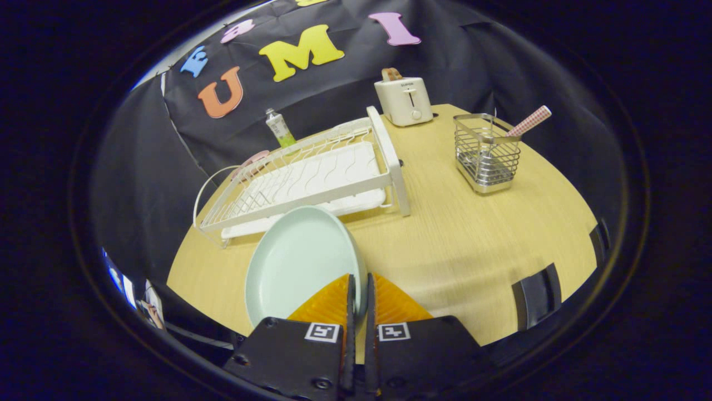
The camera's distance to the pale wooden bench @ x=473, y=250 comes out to 16.8 centimeters.
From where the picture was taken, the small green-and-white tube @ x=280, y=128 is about 52.4 centimeters away.
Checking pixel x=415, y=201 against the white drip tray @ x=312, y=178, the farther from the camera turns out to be the white drip tray @ x=312, y=178.
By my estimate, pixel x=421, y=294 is 15.2 centimeters from the camera.
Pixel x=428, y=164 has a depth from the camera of 31.8 centimeters.
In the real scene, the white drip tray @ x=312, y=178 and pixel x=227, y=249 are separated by 27.1 centimeters, point to point.
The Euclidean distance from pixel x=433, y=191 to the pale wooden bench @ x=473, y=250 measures 12.5 centimeters.
